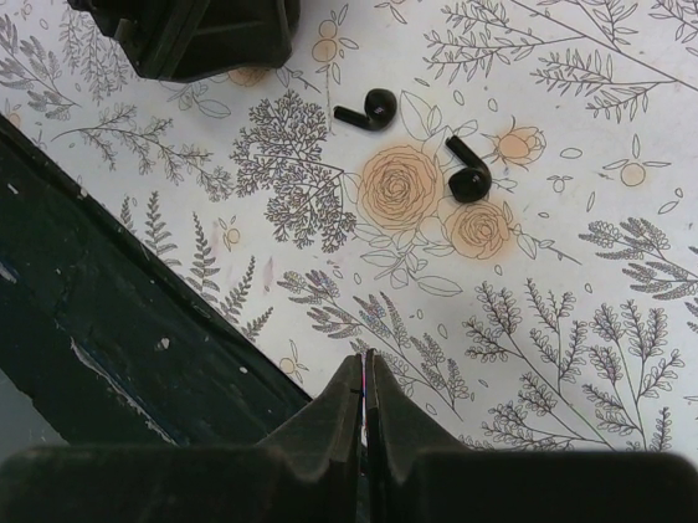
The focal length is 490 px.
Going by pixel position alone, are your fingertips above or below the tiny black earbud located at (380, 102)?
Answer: below
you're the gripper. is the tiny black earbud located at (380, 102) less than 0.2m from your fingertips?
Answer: yes
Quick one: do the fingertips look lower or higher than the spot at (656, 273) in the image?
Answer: lower
